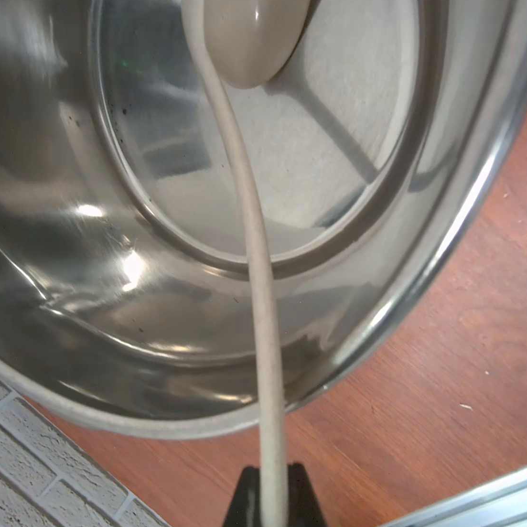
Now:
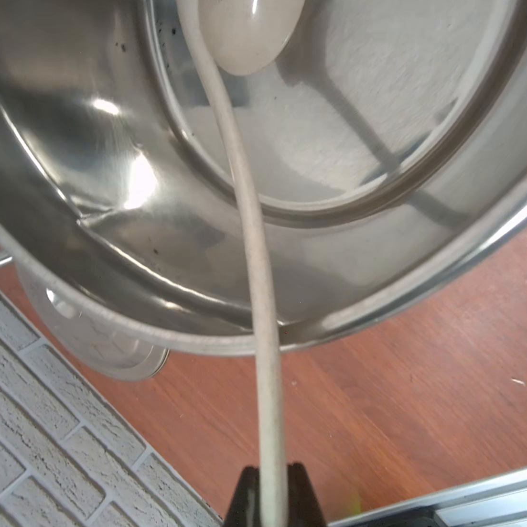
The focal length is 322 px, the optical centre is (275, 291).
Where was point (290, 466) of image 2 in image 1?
on the gripper
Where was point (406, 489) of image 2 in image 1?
[381, 513]
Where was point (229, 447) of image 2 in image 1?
[209, 487]
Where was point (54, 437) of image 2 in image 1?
[29, 495]
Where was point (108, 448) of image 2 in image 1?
[88, 499]
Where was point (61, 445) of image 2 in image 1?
[38, 503]
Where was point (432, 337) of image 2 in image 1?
[387, 371]
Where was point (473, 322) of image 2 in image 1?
[420, 356]
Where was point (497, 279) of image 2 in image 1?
[435, 317]
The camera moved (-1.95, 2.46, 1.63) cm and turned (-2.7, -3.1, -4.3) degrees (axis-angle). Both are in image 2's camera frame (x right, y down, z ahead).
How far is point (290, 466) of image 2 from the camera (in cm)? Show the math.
Same point in image 1: it moves with the camera, so can't triangulate
Depth by eye ≈ 9.1 cm
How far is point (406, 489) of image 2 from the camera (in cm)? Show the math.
Same point in image 1: (381, 513)
Lens distortion: small, but non-square pixels can throw off triangulation
Depth by eye ≈ 33.2 cm
